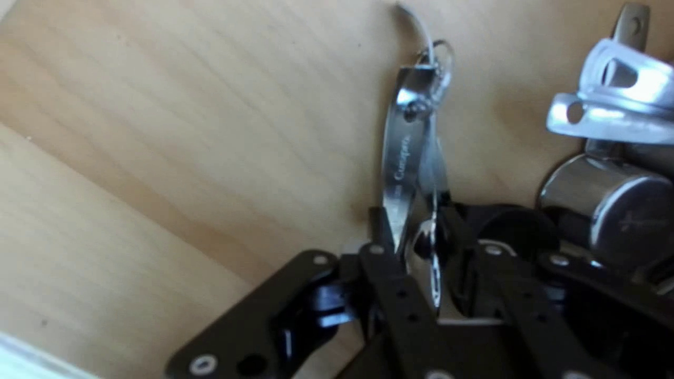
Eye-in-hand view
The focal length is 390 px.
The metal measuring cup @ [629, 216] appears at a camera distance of 17.8 cm.
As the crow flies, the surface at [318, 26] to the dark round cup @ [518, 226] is 12.7 cm.
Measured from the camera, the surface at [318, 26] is 15.5 cm away.
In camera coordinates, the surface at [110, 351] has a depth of 17.3 cm.
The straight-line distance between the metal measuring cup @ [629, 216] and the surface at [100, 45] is 23.3 cm.
